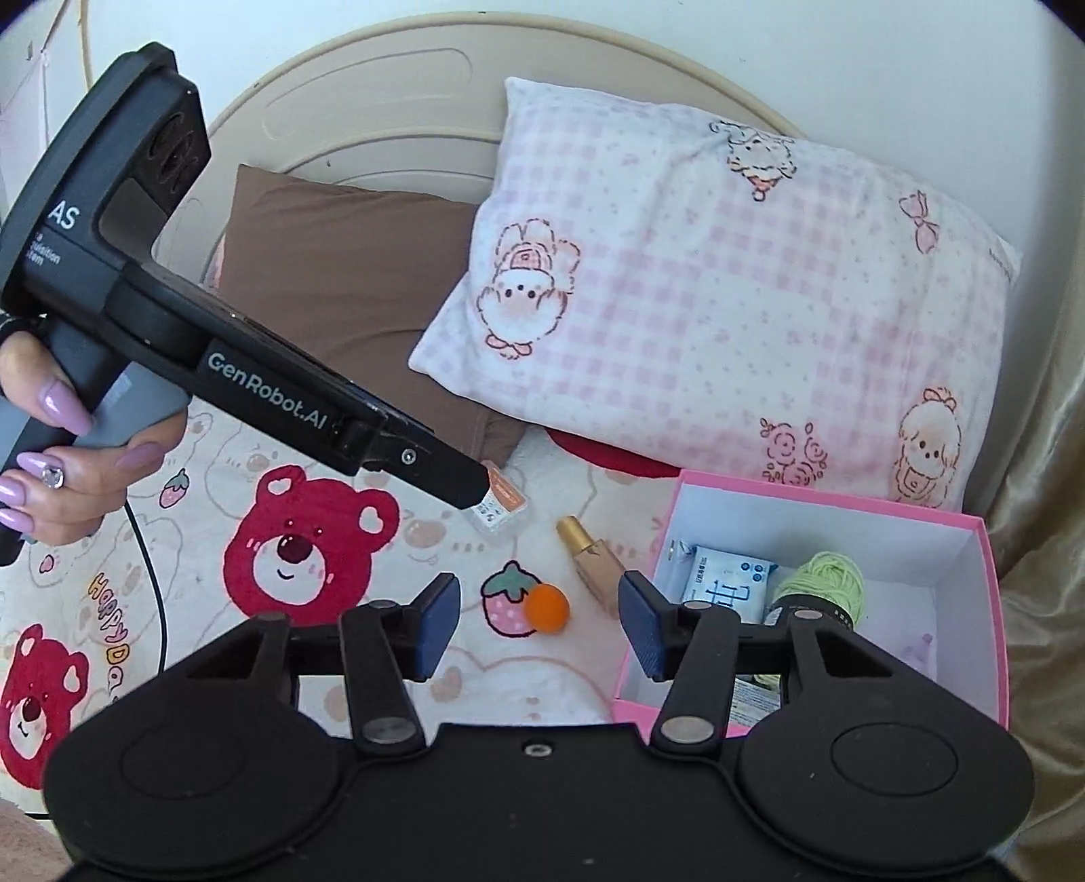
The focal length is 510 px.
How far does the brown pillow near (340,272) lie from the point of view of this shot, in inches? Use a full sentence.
The camera is separated from the brown pillow near (340,272) by 24.5 in.

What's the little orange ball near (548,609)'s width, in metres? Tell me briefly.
The little orange ball near (548,609) measures 0.045 m across.

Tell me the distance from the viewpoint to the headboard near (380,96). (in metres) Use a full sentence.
Along the camera's viewing axis, the headboard near (380,96) is 0.558 m out.

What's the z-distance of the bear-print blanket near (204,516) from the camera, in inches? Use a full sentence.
The bear-print blanket near (204,516) appears at a camera distance of 23.7 in.

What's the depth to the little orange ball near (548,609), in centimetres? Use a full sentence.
The little orange ball near (548,609) is at a depth of 42.4 cm.

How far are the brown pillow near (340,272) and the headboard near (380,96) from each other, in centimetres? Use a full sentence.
The direct distance between the brown pillow near (340,272) and the headboard near (380,96) works out to 28.1 cm.

